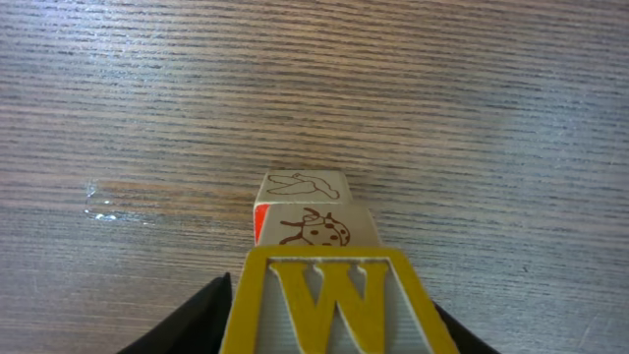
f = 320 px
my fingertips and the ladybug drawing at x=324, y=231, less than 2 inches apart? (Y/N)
Y

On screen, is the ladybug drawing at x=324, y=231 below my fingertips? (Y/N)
N

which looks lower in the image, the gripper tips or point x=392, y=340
point x=392, y=340

